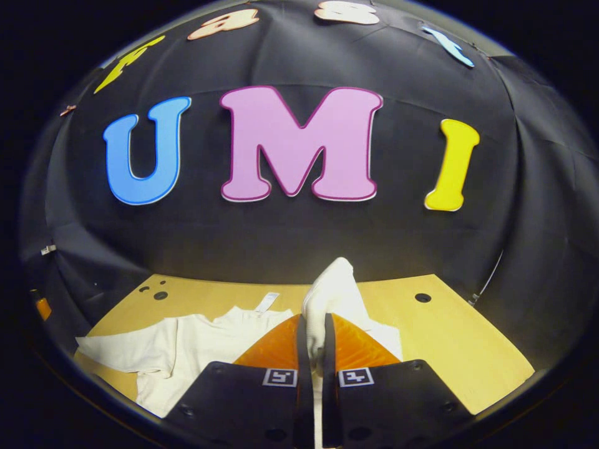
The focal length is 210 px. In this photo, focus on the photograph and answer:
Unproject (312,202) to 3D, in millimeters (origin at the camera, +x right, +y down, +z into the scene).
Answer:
(32, -60, 471)

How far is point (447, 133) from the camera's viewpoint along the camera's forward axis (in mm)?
370

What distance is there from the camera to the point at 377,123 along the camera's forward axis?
379 millimetres

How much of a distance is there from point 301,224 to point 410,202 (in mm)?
296

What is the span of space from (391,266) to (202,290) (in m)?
0.624

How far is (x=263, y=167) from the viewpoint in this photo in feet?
1.412

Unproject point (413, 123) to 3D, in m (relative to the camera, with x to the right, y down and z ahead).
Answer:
(0.273, -0.284, 0.372)

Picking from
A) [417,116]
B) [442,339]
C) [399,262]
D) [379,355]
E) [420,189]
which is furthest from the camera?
[399,262]

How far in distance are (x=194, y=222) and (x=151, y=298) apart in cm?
35.7

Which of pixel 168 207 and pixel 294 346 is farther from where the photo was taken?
pixel 168 207

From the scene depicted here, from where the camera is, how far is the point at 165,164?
0.394m

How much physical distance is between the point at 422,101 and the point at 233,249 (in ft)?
2.246

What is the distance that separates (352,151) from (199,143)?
358 millimetres

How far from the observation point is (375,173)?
0.435 meters

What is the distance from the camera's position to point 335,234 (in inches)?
20.35

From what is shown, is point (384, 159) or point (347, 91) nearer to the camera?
point (347, 91)

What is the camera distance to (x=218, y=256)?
552 millimetres

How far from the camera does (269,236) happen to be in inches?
20.45

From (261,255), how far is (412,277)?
1.716 feet

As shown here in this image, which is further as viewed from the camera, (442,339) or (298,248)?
(298,248)

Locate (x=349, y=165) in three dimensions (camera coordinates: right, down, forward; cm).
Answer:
(11.1, -15.2, 42.4)

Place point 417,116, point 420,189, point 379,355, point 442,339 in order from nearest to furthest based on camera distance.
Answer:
point 379,355
point 442,339
point 417,116
point 420,189

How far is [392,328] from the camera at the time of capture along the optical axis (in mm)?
382
